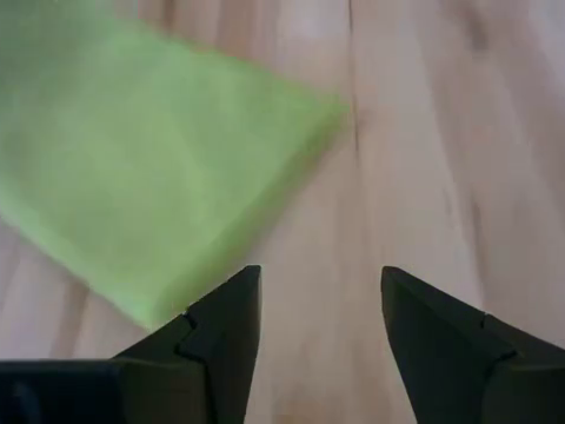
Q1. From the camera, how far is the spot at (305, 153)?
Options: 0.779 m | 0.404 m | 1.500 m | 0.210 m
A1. 0.210 m

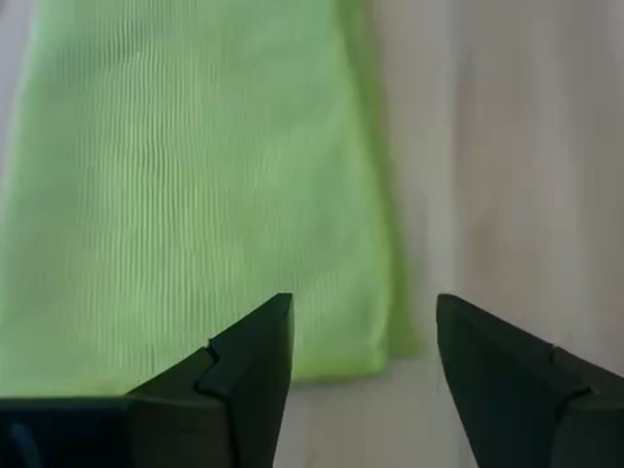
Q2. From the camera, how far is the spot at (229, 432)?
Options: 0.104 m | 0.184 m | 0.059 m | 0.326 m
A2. 0.059 m

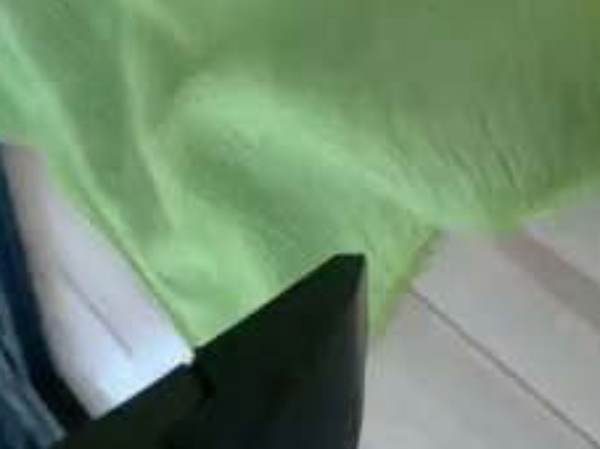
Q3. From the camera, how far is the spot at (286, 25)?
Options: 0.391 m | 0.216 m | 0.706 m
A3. 0.216 m

